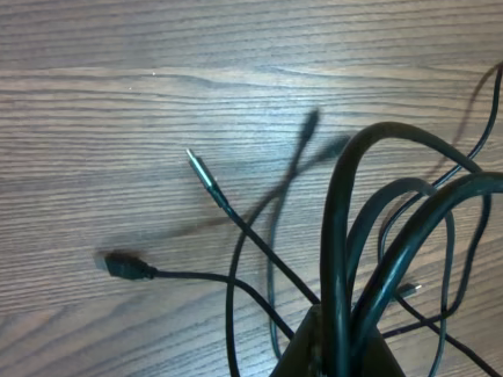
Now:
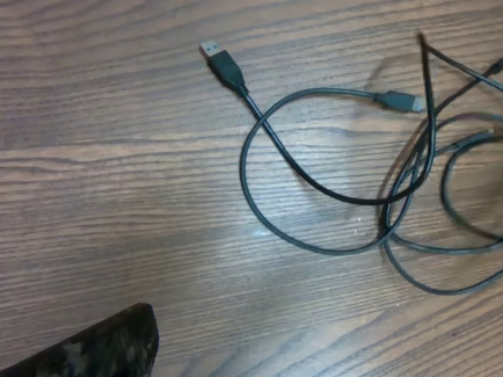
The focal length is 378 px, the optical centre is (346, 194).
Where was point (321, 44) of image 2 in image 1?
out of view
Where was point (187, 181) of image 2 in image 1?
[7, 124]
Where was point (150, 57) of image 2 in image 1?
out of view
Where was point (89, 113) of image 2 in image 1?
out of view
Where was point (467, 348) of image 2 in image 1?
hidden
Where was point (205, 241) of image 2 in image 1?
[29, 191]
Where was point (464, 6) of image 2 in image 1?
out of view
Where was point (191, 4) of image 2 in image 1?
out of view
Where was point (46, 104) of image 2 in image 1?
out of view
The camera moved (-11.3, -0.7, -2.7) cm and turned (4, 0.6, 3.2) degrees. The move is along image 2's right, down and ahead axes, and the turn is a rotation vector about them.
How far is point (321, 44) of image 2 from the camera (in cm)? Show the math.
In image 1: out of view, so can't triangulate
Depth ≈ 31.4 cm
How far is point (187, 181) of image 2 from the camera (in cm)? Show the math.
In image 1: (7, 124)
Lens distortion: small
With the camera's turn undone = (7, 124) rotated by (-4, -0.6, -3.2) degrees = (0, 170)
Parallax in x = 0 - 187 = -187 px
Pixels from centre = 0 - 346 = -346 px
Depth = (focal length · move right - pixels from centre · move ahead) / parallax = (378 · (-11.3) - (-346) · (-2.7)) / (-187) = (-4271.4 - 934.2) / (-187) = -5205.6 / (-187) = 27.8 cm
